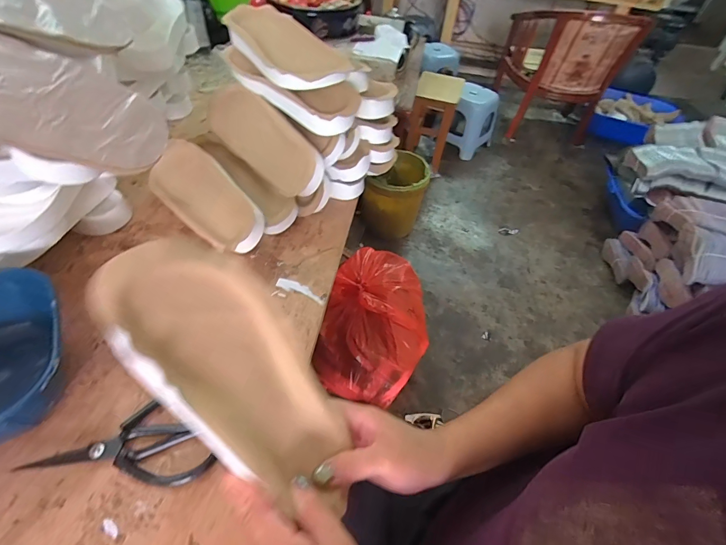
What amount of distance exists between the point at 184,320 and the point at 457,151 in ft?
6.89

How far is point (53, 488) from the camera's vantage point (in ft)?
1.07

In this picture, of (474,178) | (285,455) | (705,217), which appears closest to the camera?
(285,455)

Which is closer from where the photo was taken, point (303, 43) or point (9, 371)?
point (9, 371)

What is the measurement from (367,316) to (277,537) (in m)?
0.87

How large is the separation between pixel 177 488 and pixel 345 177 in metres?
0.47

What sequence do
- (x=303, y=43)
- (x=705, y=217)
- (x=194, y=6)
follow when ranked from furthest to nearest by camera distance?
(x=705, y=217) → (x=194, y=6) → (x=303, y=43)

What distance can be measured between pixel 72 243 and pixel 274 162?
0.30m

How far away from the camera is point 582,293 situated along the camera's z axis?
4.907ft

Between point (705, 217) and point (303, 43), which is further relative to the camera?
point (705, 217)

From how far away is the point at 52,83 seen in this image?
33.5 cm

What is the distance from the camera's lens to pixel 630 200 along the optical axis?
161.4cm

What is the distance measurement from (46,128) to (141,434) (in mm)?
290

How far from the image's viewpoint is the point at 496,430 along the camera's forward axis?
362mm

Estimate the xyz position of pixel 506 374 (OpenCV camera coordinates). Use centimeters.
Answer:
(47.4, 33.7, 121.3)

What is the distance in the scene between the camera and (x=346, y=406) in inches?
13.16

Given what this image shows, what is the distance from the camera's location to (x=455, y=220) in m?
1.75

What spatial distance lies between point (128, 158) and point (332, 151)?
0.911 ft

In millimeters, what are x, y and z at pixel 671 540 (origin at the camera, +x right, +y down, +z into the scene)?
(138, 120, 164)

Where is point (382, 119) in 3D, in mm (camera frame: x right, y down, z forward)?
(33, -253, 608)

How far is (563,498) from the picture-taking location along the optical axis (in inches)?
8.09

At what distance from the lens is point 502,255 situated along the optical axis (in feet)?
5.29

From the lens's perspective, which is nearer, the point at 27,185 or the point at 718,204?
the point at 27,185
